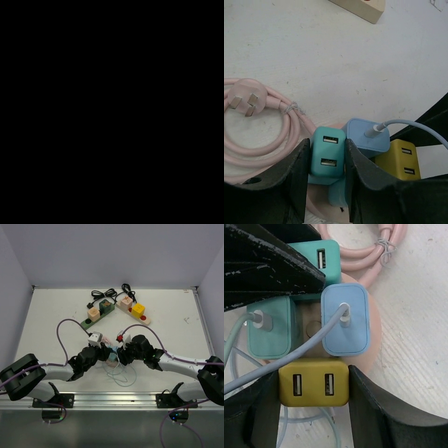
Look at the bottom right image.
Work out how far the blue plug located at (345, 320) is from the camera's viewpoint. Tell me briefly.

The blue plug located at (345, 320) sits about 12.7 cm away.

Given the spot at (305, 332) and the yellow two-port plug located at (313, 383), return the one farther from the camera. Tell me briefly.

I'd go with the spot at (305, 332).

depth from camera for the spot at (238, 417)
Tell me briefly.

It's about 6.5 cm away.

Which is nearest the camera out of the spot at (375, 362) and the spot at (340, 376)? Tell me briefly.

The spot at (340, 376), I think.

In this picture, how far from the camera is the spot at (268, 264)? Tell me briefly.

Maybe 10.5 cm.

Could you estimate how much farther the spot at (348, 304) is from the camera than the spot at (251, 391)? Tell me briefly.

About 3.7 cm further away.

